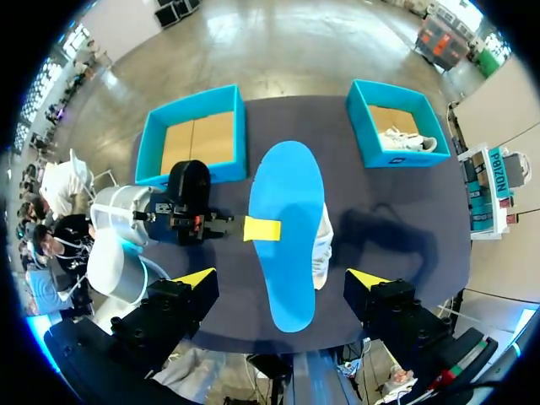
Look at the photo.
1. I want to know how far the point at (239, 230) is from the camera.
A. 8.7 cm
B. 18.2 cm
B
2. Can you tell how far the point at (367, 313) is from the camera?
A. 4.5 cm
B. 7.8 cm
B
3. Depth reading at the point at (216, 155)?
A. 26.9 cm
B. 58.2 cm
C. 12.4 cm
B
